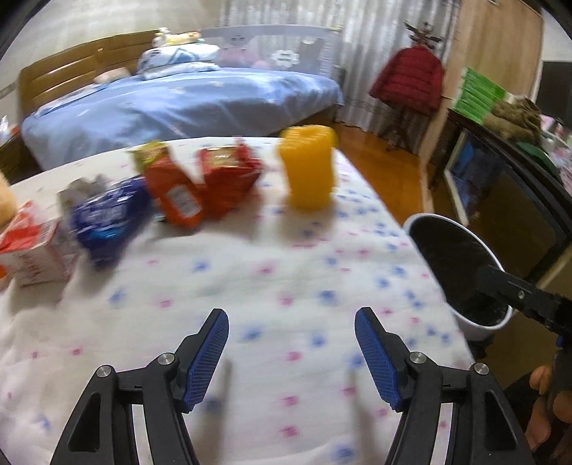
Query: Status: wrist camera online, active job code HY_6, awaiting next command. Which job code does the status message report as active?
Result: HY_6
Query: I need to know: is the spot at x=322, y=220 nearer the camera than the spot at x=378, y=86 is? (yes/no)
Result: yes
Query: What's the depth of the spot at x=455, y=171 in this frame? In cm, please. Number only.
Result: 84.0
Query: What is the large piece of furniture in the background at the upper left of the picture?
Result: A bed
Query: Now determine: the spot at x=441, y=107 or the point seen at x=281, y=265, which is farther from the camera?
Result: spot at x=441, y=107
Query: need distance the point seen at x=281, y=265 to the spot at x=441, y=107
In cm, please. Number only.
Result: 194.4
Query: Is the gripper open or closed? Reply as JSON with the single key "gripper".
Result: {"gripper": "open"}
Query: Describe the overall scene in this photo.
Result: A table covered with a pale, purple-patterned cloth fills the foreground, with several colourful packages grouped toward its far left side. Behind it are a bed with a blue cover, a wooden floor and a stand holding a red garment. A round black container sits to the right of the table.
